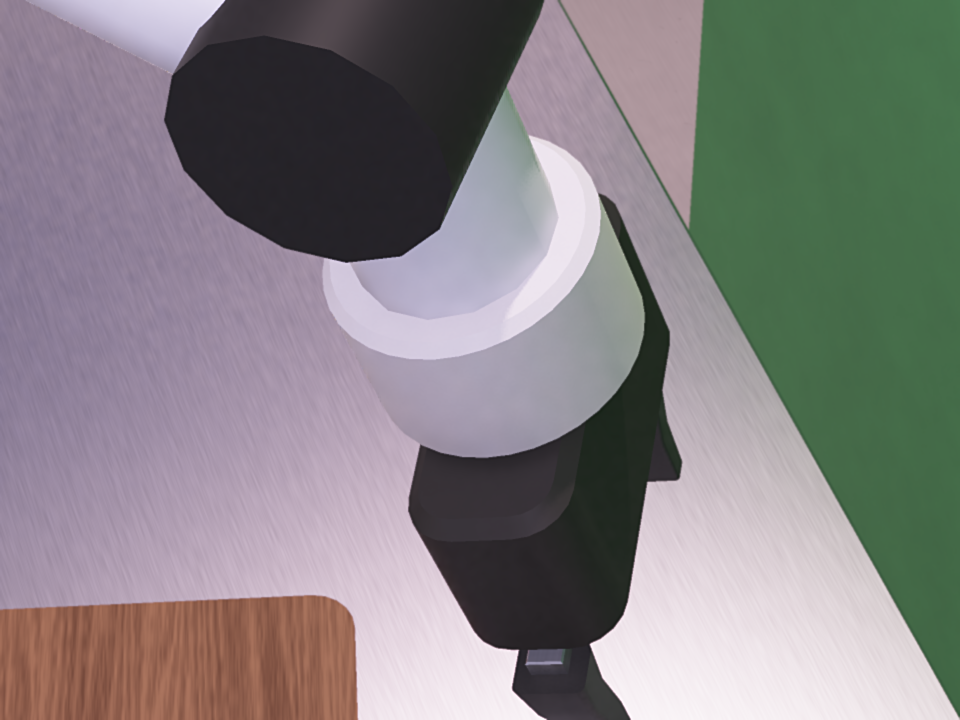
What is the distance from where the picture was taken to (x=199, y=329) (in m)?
1.110

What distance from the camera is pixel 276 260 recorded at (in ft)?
3.713

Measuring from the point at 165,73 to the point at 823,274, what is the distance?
13.97 inches

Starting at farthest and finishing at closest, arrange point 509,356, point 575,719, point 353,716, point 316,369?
point 316,369 > point 353,716 > point 575,719 > point 509,356

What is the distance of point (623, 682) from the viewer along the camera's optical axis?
1.008 m

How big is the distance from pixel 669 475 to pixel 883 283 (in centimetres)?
44.0

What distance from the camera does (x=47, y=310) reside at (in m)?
1.116

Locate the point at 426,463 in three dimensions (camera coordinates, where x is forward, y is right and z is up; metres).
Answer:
(0.792, -0.014, -0.026)

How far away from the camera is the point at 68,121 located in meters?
1.179

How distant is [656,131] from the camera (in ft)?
6.673

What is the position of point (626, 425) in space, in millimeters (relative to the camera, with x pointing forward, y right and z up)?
(822, 39, -17)

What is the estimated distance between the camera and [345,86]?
2.222ft

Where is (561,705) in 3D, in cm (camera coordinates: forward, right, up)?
(82.4, 2.2, -9.2)

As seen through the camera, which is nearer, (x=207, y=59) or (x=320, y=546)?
(x=207, y=59)

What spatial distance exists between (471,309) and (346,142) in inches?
3.06

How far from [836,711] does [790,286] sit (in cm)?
47.9

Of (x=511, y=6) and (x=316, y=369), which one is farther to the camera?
(x=316, y=369)

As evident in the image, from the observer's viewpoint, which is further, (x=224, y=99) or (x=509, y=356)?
(x=509, y=356)

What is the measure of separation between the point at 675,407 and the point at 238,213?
1.273ft

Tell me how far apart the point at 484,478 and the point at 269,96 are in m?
0.139

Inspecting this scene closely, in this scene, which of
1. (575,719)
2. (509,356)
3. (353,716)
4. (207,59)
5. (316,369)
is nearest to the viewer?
(207,59)

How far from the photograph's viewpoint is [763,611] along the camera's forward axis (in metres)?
1.027

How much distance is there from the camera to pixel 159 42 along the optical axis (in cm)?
70.9
